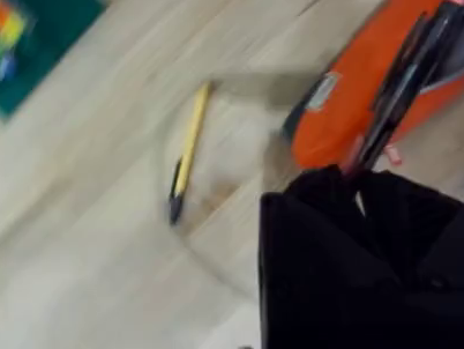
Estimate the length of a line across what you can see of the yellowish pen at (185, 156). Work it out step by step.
Actual size ≈ 14.6 cm
Edge pixels: (170, 222), (203, 84)
Apparent size = √((203 - 170)² + (222 - 84)²) = 142 px
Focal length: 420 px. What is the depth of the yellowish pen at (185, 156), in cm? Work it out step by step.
Depth = focal length × actual size / apparent size = 420 × 14.6 / 142 = 43.2 cm
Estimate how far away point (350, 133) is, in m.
0.341
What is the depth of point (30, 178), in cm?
44.8
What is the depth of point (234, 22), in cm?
43.3
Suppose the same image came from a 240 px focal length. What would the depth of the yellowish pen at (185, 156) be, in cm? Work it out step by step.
Depth = focal length × actual size / apparent size = 240 × 14.6 / 142 = 24.7 cm
